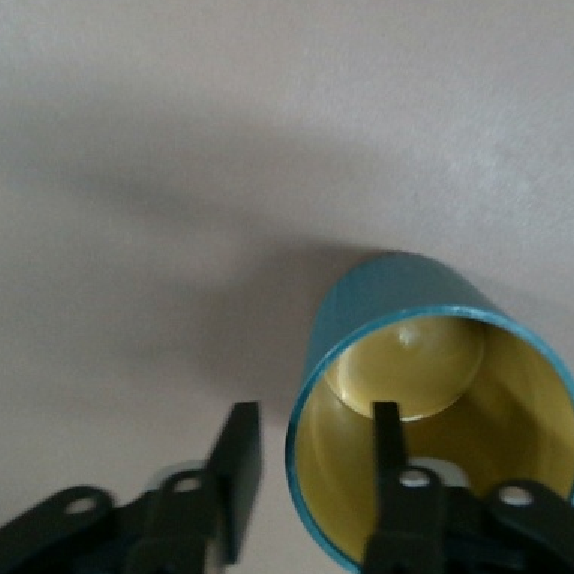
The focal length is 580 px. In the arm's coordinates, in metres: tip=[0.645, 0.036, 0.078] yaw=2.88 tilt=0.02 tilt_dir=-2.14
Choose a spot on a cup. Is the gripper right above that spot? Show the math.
Cup: at (388, 303)
Where the gripper would land: (314, 433)
Gap right in the image ~ 0.022 m
Gap up in the image ~ 0.038 m
Image right, in the arm's axes = (cos(yaw), sin(yaw)) = (cos(2.88), sin(2.88)) = (-0.966, 0.259)
Image up, in the arm's axes = (-sin(yaw), cos(yaw)) = (-0.259, -0.966)
Move = gap right * image right + gap up * image up = 0.022 * (-0.966, 0.259) + 0.038 * (-0.259, -0.966) = (-0.031, -0.031) m
Target = tip + move = (0.645, 0.036) + (-0.031, -0.031) = (0.614, 0.005) m
Length of the move = sqrt((-0.031)**2 + (-0.031)**2) = 0.044 m
Lined up (within 0.02 m)? 0.044 >= 0.02, so no
